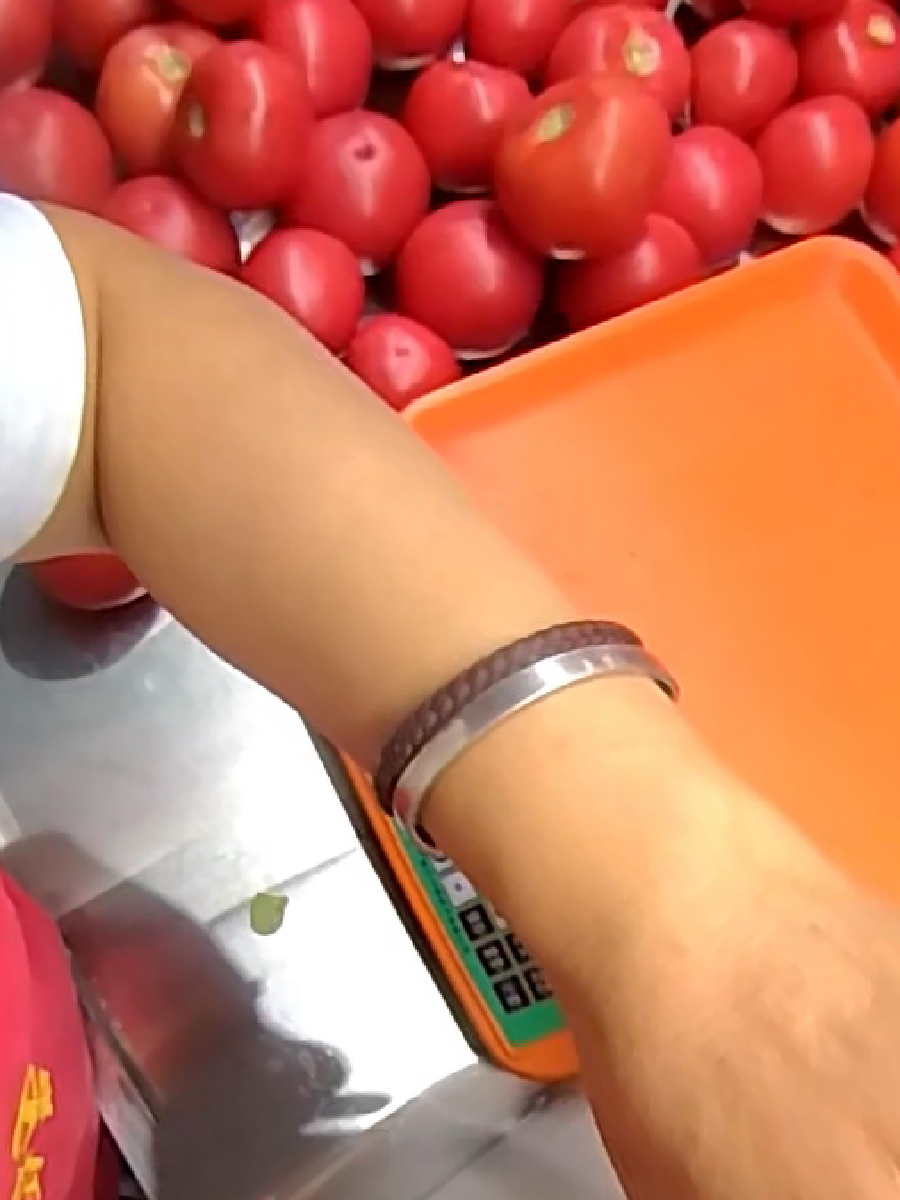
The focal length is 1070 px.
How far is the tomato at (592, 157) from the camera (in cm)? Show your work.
Edges: (584, 75), (584, 261)
Physical size ≈ 8.1 cm
Size in pixels = 261 − 75 = 186 px
Depth = focal length × physical size ÷ size in pixels = 1070 × 8.1 ÷ 186 = 46.6 cm
